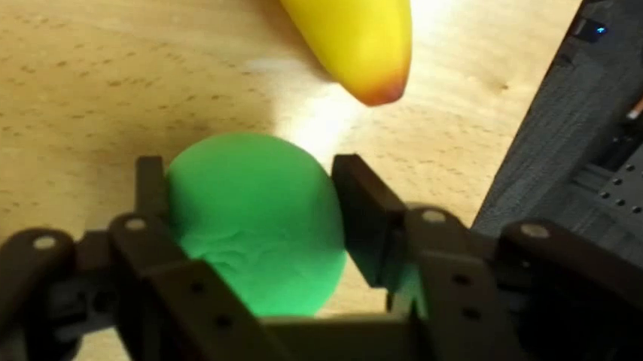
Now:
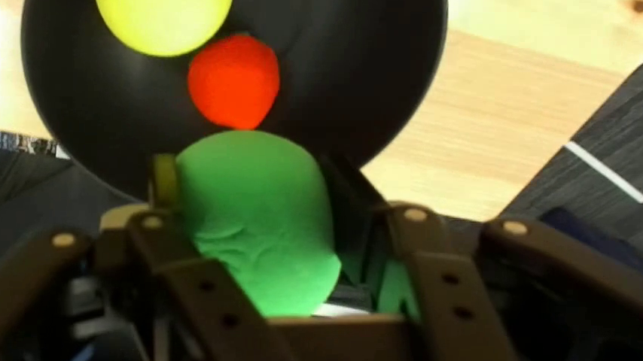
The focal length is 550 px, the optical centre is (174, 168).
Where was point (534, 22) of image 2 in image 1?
hidden
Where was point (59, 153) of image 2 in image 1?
out of view
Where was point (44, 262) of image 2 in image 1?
on the gripper
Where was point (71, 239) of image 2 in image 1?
on the gripper
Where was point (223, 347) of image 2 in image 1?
on the gripper
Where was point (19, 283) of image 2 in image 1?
on the gripper
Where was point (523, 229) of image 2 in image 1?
on the gripper
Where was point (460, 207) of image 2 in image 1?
out of view
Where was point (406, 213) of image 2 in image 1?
on the gripper
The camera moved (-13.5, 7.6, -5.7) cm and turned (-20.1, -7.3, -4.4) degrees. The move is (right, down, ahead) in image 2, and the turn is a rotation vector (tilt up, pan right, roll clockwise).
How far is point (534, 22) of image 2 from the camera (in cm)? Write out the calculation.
Match in image 1: hidden, so can't triangulate
Depth by eye ≈ 28.8 cm
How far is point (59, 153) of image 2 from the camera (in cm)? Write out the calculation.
Match in image 1: out of view, so can't triangulate
Depth by eye ≈ 141.8 cm
